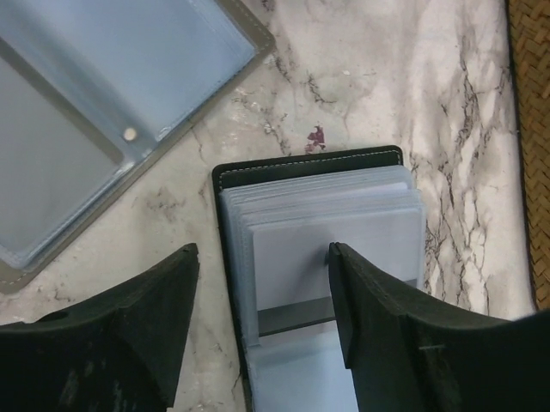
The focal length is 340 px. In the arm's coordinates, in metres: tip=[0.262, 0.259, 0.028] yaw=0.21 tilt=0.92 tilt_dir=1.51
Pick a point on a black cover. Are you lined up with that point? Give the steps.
Black cover: pixel (232, 175)
Where the gripper would land if it went straight down: (264, 252)
Gap right in the picture ≈ -0.012 m
Gap up in the picture ≈ 0.034 m
Picture right, in the arm's axes = (cos(yaw), sin(yaw)) = (cos(0.21), sin(0.21)) = (0.978, 0.208)
Picture up, in the arm's axes = (-sin(yaw), cos(yaw)) = (-0.208, 0.978)
Move = gap right × picture right + gap up × picture up = -0.012 × (0.978, 0.208) + 0.034 × (-0.208, 0.978) = (-0.019, 0.031) m
Target = tip + move = (0.262, 0.259) + (-0.019, 0.031) = (0.243, 0.290) m
Distance to move = √((-0.019)² + 0.031²) = 0.036 m
Lined up (within 0.02 m)? 0.036 ≥ 0.02, so no
